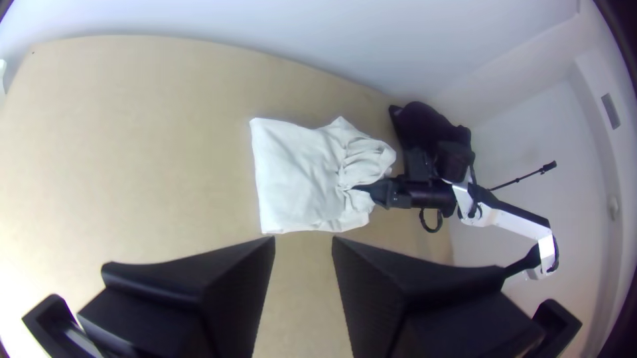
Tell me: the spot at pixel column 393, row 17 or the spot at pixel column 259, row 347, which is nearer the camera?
the spot at pixel column 259, row 347
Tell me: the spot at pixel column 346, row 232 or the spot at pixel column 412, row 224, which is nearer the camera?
the spot at pixel column 346, row 232
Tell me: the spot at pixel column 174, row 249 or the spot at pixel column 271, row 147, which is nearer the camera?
the spot at pixel column 174, row 249
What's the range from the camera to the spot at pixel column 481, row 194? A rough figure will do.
0.33 m
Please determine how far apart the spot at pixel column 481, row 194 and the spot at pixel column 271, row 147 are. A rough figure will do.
0.39 m
